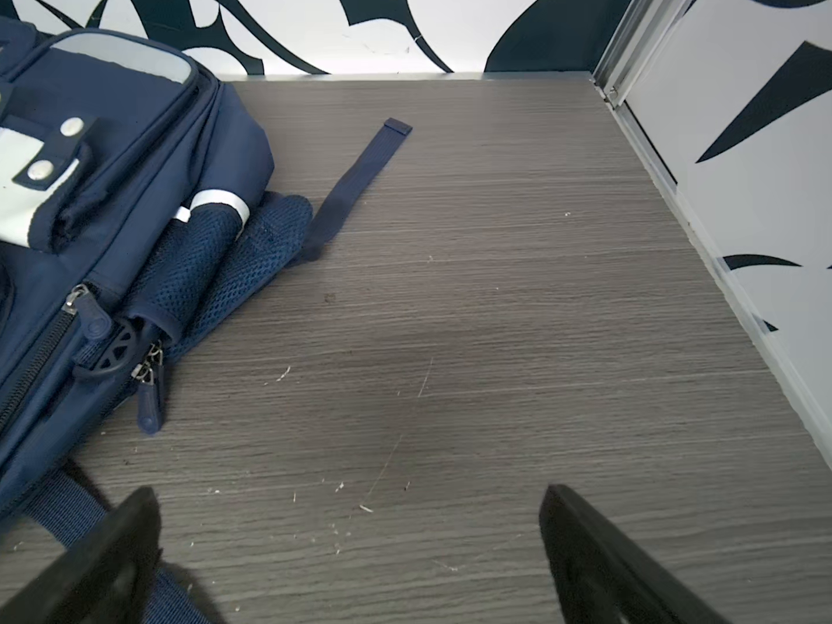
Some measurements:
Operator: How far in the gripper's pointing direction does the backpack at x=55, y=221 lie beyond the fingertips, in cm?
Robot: Approximately 14.0 centimeters.
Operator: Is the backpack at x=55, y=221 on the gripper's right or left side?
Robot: The backpack at x=55, y=221? left.
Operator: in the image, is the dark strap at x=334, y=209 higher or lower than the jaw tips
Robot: The dark strap at x=334, y=209 is higher in the image.
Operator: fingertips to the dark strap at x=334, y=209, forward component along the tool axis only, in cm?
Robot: Approximately 25.2 centimeters.
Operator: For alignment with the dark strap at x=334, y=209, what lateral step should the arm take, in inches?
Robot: Maybe 1.1 inches left.
